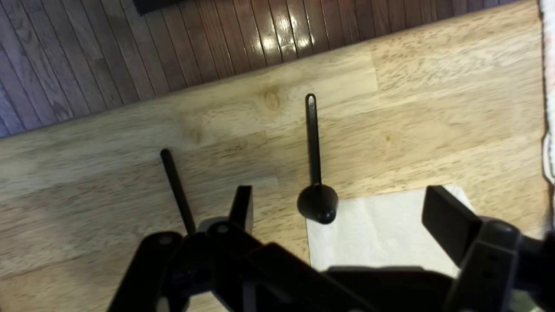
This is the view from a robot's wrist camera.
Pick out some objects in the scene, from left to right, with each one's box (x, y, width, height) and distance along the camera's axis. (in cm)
1. black utensil handle: [160, 148, 36, 87], 26.1 cm
2. black spoon: [297, 94, 42, 130], 25.6 cm
3. black utensil handle: [305, 94, 17, 91], 26.4 cm
4. white paper napkin: [307, 185, 166, 91], 30.1 cm

